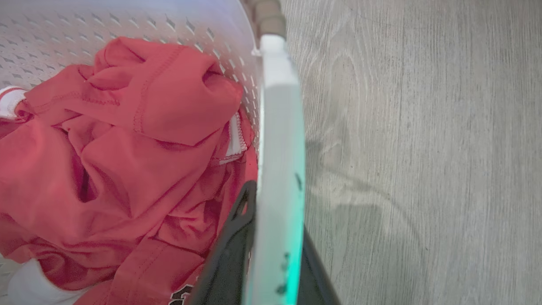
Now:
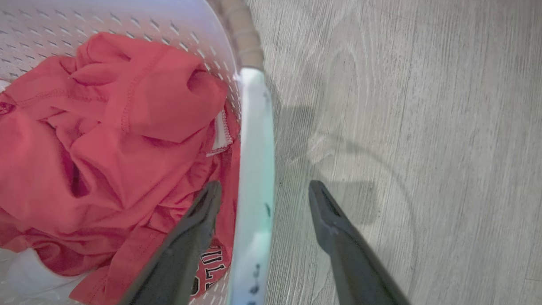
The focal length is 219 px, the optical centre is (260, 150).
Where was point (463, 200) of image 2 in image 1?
[469, 181]
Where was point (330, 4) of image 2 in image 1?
[327, 19]
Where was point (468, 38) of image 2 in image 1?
[452, 37]
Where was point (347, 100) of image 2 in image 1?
[348, 96]
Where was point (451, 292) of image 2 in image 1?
[470, 273]
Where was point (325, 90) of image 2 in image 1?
[329, 89]
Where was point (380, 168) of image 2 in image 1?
[385, 154]
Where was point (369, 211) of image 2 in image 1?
[379, 195]
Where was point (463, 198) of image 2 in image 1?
[468, 179]
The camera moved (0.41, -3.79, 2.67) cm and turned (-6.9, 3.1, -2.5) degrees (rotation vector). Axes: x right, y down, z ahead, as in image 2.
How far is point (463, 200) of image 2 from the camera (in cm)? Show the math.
In image 1: (469, 181)
Lens distortion: too large to triangulate
Estimated depth ≈ 22.1 cm
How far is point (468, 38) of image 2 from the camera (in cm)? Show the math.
In image 1: (452, 37)
Lens distortion: too large to triangulate
Estimated depth ≈ 22.6 cm
